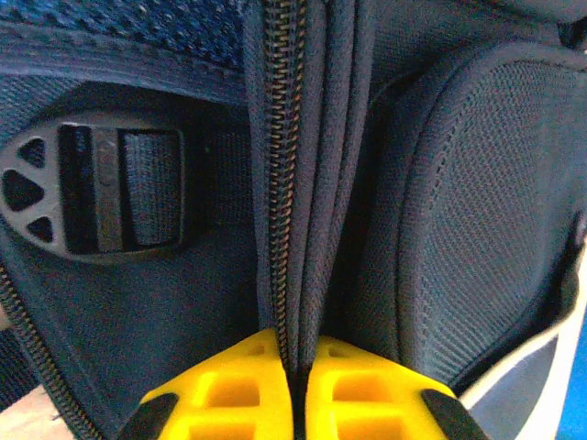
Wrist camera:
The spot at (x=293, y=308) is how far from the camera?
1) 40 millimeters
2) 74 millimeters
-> 2)
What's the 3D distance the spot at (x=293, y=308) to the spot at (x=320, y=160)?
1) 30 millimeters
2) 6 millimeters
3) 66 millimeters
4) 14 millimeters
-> 1)
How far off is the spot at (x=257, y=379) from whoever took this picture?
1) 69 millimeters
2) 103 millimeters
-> 1)
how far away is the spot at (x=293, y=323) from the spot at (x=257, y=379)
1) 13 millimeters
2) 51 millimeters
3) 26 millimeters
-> 1)
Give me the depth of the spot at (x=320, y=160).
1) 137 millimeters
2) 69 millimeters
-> 2)
